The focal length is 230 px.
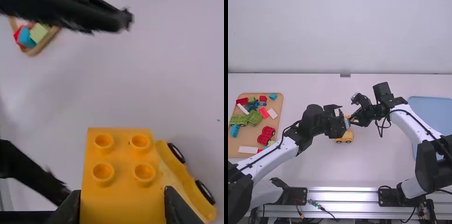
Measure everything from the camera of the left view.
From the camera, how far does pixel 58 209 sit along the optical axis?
7.4 centimetres

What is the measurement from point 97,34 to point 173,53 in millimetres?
147

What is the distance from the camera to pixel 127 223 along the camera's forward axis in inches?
3.15

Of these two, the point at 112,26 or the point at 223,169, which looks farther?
the point at 223,169

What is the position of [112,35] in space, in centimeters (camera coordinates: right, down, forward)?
(0.1, -12.2, 36.4)

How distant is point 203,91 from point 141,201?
207mm

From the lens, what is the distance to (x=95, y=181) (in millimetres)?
86

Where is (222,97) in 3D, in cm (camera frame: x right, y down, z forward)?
(12.1, -1.6, 24.5)

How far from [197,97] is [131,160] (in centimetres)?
19.1

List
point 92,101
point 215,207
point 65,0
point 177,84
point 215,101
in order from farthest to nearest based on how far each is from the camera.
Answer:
point 92,101, point 177,84, point 215,101, point 215,207, point 65,0

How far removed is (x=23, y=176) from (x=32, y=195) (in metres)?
0.247

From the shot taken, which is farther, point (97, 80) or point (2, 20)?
point (2, 20)

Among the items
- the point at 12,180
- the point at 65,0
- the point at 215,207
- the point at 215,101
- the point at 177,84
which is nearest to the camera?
the point at 65,0

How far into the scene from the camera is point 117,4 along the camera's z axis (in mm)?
379

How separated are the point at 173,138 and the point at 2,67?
42.6 cm

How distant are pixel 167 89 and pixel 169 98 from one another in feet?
0.044

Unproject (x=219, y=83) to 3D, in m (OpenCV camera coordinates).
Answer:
(0.121, -0.032, 0.251)

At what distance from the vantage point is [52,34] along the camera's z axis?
438mm

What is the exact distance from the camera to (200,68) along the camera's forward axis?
0.268m

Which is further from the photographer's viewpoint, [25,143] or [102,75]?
[25,143]

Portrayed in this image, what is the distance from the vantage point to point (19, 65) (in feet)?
1.586

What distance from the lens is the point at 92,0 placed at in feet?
0.230

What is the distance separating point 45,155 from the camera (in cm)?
36.4
